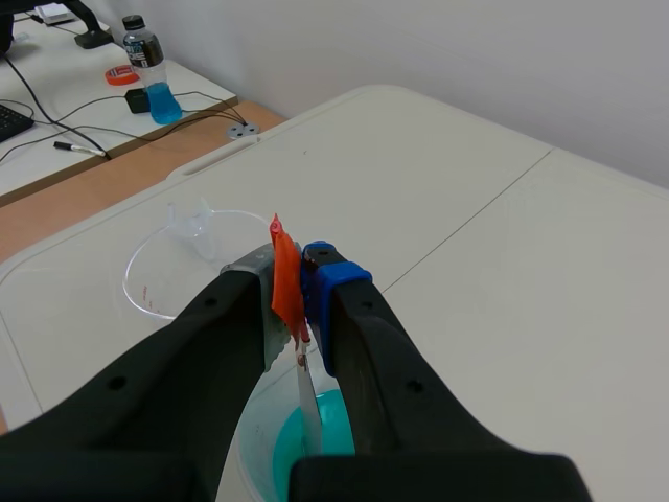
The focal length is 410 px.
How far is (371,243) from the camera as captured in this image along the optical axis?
37.9 cm

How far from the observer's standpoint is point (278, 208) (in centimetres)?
41.4

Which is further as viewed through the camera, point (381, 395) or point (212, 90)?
point (212, 90)

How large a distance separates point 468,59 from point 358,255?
0.360 metres

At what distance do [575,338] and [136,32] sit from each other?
0.919m

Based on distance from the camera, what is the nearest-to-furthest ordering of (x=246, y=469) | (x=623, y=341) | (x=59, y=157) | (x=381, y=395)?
(x=381, y=395) < (x=246, y=469) < (x=623, y=341) < (x=59, y=157)

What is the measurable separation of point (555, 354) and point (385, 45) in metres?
0.532

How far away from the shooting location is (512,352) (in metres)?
0.297

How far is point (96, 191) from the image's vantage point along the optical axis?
79.2cm

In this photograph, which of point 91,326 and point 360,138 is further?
point 360,138

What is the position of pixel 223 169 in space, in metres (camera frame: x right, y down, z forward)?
(-0.131, -0.088, 0.458)

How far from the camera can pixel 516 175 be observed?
436 millimetres

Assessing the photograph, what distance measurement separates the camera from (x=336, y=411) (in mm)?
232

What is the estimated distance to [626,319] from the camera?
0.312 m

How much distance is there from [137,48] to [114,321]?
71.6 centimetres

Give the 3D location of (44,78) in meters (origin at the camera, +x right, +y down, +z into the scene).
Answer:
(-0.831, -0.476, 1.132)

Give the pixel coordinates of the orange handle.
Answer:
(282,273)

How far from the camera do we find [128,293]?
1.128 feet
